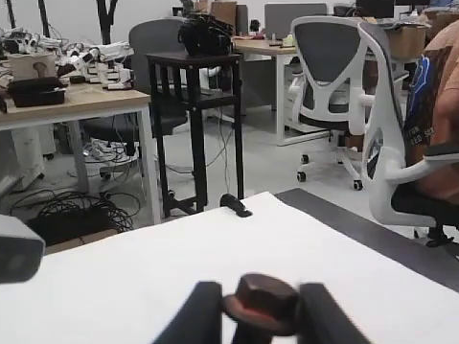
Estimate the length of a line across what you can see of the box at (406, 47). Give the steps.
True span ≈ 18.7 cm
Edges: (406, 26), (406, 59)
Apparent span = 59 - 26 = 33 px
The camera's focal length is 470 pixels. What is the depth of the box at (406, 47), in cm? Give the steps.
Depth = focal length × true span / apparent span = 470 × 18.7 / 33 = 266.3 cm
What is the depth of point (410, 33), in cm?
275.4
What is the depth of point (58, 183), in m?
2.870
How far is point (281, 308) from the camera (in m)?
0.116
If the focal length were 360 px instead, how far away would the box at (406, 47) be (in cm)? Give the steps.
Depth = focal length × true span / apparent span = 360 × 18.7 / 33 = 204.0 cm
